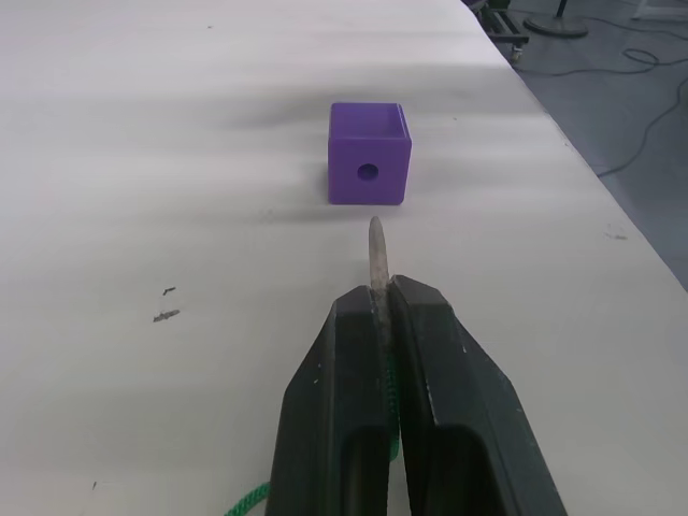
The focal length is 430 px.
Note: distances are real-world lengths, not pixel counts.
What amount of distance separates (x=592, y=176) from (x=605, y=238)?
42 mm

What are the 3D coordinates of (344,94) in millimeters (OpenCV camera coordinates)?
(0, -91, 236)

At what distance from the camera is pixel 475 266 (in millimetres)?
143

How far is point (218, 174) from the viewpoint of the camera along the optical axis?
0.177 m

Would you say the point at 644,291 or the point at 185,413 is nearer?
the point at 185,413

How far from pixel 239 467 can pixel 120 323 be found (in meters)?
0.058

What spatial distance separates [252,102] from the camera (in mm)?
225

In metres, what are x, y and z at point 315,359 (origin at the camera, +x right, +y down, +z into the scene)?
(-0.005, 0.018, 0.072)

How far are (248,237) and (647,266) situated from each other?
0.140 m

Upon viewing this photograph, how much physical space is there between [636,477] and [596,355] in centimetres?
3.3

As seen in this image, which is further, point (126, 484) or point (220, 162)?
point (220, 162)

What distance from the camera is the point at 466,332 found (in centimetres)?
7.5

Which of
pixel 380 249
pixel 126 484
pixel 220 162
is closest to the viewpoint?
pixel 126 484

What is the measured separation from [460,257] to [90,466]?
0.120 meters

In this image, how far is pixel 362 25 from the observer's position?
32.2cm

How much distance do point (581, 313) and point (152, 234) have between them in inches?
5.72

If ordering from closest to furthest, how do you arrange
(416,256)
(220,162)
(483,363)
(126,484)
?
(483,363) → (126,484) → (416,256) → (220,162)

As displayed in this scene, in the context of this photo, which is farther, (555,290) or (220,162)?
(220,162)

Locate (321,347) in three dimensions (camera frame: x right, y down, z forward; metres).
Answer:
(-0.004, 0.016, 0.074)

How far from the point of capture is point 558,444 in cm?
10.1

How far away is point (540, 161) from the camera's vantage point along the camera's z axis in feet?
0.629

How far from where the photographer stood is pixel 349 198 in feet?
0.531

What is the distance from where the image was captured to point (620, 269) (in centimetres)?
14.4
